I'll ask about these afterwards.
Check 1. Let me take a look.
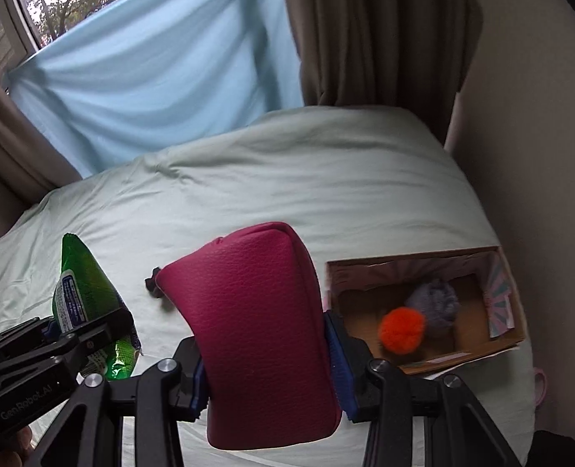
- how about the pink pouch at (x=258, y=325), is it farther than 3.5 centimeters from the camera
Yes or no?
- yes
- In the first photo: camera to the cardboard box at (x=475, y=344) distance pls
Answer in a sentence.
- From where the picture was taken, the cardboard box at (x=475, y=344) is about 31.2 centimeters away.
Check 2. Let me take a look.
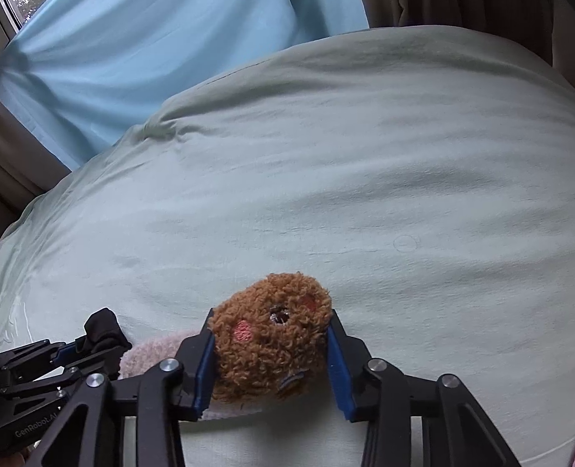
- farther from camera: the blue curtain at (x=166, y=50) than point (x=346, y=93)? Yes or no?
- yes
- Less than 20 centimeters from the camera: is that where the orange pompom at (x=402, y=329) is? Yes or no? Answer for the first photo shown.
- no
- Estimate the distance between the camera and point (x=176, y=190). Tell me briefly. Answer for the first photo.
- The depth at point (x=176, y=190) is 62.3 centimeters.
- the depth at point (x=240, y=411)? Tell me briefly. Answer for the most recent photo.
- The range from the camera to point (x=240, y=411) is 9.7 centimeters.
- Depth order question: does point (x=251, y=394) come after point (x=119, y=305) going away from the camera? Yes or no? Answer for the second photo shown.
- no
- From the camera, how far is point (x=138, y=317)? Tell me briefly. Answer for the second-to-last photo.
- Measured from the camera, point (x=138, y=317) is 43.8 centimeters away.
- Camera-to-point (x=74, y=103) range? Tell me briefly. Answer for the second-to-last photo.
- The range from the camera to point (x=74, y=103) is 69.1 centimeters.
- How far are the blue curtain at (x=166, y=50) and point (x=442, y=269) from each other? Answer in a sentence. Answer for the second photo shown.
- The 3D distance between the blue curtain at (x=166, y=50) and point (x=442, y=269) comes to 77.8 centimeters.
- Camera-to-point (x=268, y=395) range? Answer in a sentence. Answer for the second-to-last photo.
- The estimated depth of point (x=268, y=395) from the camera is 8.1 centimeters.
